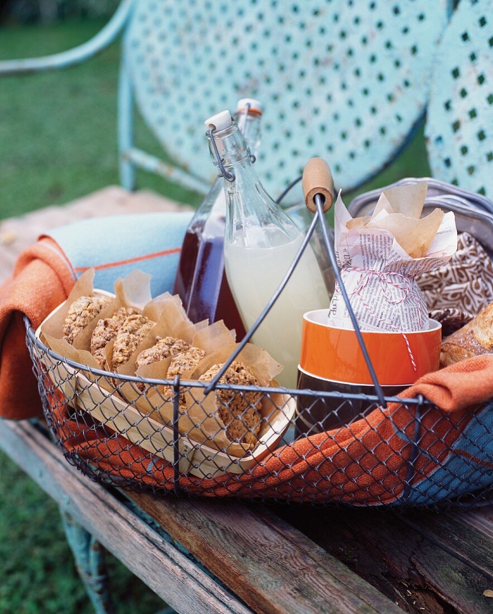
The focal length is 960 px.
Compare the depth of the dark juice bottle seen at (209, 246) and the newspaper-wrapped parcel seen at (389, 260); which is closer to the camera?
the newspaper-wrapped parcel
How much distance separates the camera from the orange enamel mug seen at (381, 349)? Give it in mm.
796 millimeters
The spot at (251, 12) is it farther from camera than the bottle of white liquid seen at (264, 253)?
yes
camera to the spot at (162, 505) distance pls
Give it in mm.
862 millimeters
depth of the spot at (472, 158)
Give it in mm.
1088 millimeters
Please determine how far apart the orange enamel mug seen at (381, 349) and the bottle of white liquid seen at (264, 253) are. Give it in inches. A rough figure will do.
7 inches
